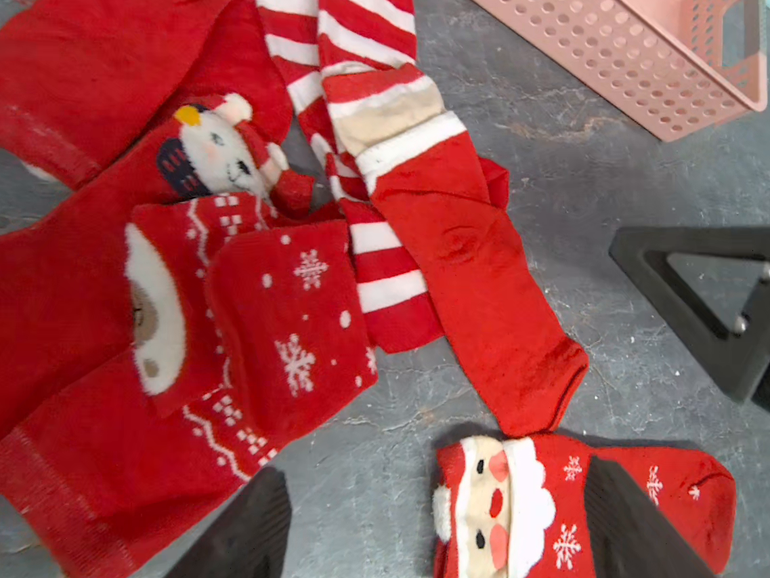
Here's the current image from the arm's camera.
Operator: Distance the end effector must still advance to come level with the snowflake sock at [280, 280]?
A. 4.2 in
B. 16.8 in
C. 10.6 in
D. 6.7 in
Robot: A
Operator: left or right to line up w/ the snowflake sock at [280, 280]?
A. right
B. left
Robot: B
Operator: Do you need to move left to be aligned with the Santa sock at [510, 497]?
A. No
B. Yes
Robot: A
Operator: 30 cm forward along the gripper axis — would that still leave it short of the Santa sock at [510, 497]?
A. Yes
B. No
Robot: B
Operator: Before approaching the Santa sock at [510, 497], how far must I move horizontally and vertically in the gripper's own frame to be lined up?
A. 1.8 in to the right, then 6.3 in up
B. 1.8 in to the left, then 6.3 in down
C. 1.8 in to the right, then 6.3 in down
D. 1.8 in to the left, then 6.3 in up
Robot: C
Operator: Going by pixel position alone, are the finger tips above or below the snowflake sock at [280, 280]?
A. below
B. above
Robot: A
